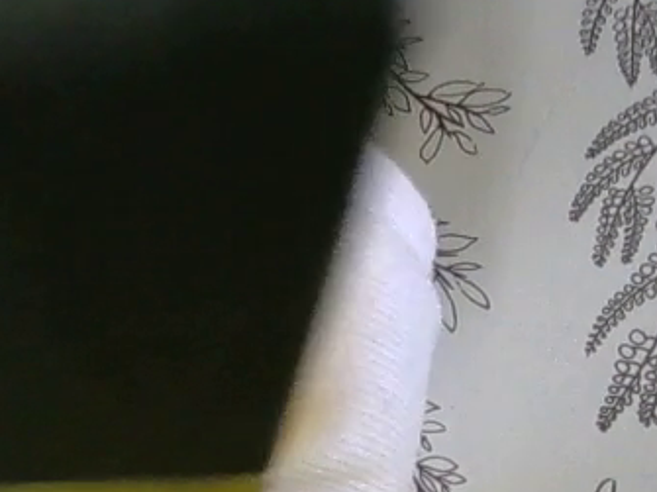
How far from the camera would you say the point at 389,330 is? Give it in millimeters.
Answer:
The camera is 89 millimeters from the point at 389,330.
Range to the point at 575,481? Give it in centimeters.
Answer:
Approximately 10.1 centimeters.
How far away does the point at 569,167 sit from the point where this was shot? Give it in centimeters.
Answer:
Around 11.4 centimeters.
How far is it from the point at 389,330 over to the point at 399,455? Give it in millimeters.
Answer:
Looks like 14 millimeters.
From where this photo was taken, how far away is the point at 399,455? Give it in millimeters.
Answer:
Around 86 millimeters.
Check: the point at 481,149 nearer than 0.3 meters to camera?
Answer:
yes
